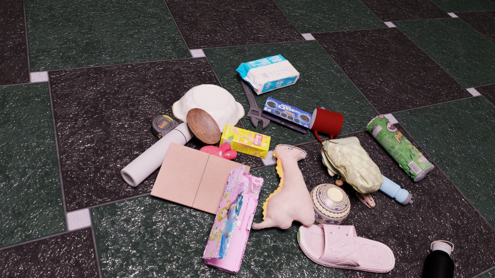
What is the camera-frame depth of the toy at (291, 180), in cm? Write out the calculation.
Opposite edges: (283, 144), (283, 229)
Real size across the line of sight ≈ 21.8 cm
Apparent size = 229 − 144 = 85 px
Focal length ≈ 350 px
Depth = focal length × real size / apparent size = 350 × 21.8 / 85 = 89.8 cm
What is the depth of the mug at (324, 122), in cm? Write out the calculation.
Opposite edges: (329, 110), (320, 142)
Real size across the line of sight ≈ 10.1 cm
Apparent size = √((329 − 320)² + (142 − 110)²) = 33 px
Depth = focal length × real size / apparent size = 350 × 10.1 / 33 = 107.1 cm
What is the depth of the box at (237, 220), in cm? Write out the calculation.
Opposite edges: (247, 173), (220, 270)
Real size across the line of sight ≈ 22.3 cm
Apparent size = √((247 − 220)² + (270 − 173)²) = 101 px
Depth = focal length × real size / apparent size = 350 × 22.3 / 101 = 77.3 cm
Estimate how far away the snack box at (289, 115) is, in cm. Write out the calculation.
Opposite edges: (264, 106), (309, 125)
Real size across the line of sight ≈ 15.2 cm
Apparent size = √((309 − 264)² + (125 − 106)²) = 49 px
Depth = focal length × real size / apparent size = 350 × 15.2 / 49 = 108.6 cm
